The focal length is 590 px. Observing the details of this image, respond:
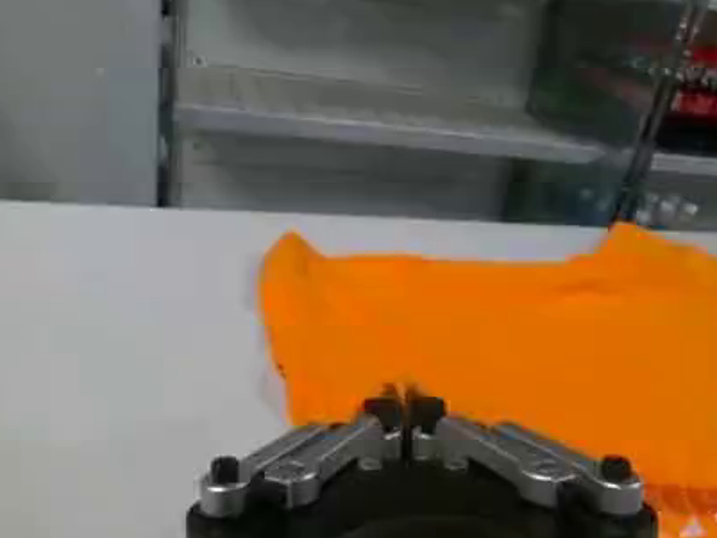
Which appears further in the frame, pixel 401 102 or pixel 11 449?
pixel 401 102

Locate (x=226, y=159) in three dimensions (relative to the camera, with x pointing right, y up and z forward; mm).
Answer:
(-321, 266, 1439)

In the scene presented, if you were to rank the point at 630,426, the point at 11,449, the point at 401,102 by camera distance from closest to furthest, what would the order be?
the point at 11,449 < the point at 630,426 < the point at 401,102

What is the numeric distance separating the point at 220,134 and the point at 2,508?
4.190 ft

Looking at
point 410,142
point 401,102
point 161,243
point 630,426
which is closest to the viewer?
point 630,426

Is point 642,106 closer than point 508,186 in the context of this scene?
Yes

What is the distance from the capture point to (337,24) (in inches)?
54.69

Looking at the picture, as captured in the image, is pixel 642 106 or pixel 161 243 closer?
pixel 161 243

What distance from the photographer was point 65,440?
9.76 inches

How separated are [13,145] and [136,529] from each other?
158.2cm

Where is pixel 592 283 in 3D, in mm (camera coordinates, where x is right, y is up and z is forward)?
(192, -12, 479)

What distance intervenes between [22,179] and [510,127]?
1257 mm

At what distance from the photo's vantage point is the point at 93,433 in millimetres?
253

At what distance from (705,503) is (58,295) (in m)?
0.355

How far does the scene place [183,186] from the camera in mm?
1443

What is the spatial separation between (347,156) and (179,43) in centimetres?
47.4

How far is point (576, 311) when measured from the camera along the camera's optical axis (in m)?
0.430

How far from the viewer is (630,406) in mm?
334

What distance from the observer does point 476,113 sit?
141.6cm

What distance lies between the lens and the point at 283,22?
1358 mm

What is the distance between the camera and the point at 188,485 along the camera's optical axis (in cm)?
23.8

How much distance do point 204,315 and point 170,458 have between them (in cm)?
11.4

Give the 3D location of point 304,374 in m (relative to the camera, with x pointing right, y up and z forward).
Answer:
(-0.028, -0.055, 0.311)
